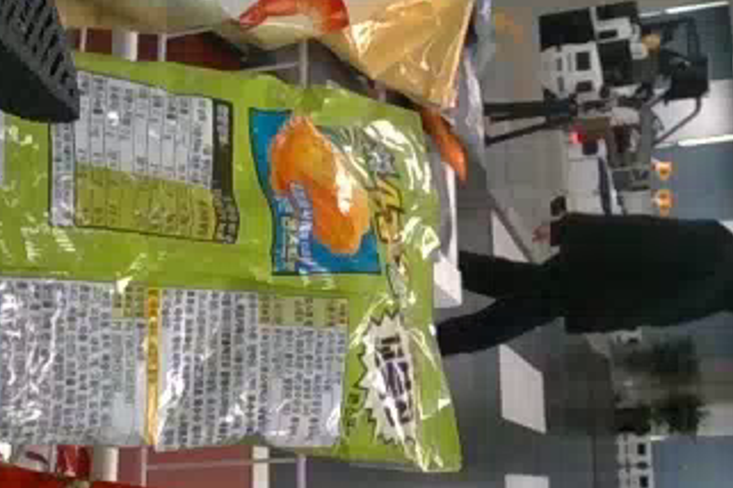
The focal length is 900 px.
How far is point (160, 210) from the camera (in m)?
0.309
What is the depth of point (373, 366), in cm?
35.7
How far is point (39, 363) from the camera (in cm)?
28.6
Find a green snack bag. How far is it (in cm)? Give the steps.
Position in the image: (186, 267)
Opposite edges: (111, 57), (122, 442)
Span in the image = √((122 − 111)² + (442 − 57)²) = 385 px
Real span ≈ 13.2 cm
Distance from the camera = focal length × real span / span in the image = 900 × 13.2 / 385 = 30.9 cm
